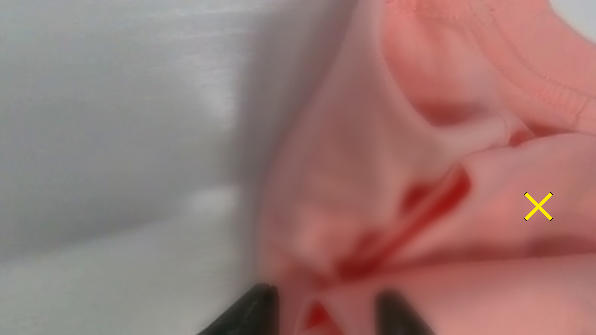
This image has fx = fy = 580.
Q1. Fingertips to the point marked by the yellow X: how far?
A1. 116 mm.

